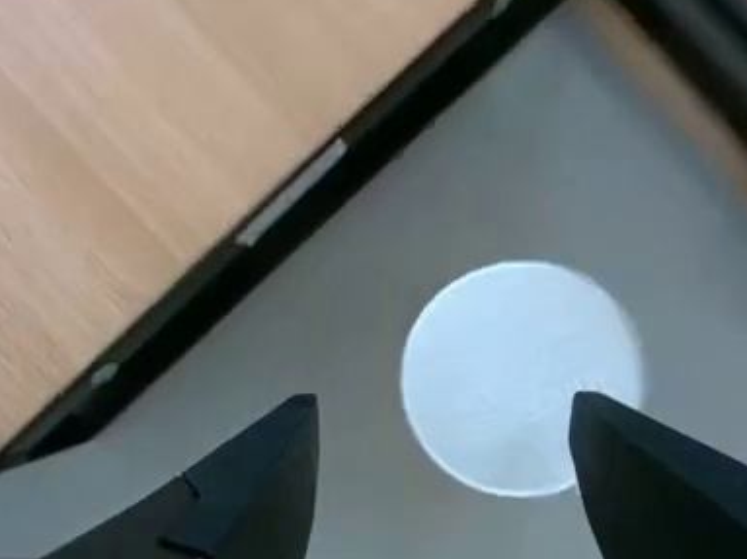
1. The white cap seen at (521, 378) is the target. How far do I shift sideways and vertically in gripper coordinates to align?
It's 2.3 cm to the right and 2.2 cm down in the gripper's frame.
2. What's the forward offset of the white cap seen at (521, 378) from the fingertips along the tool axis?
About 6.5 cm.
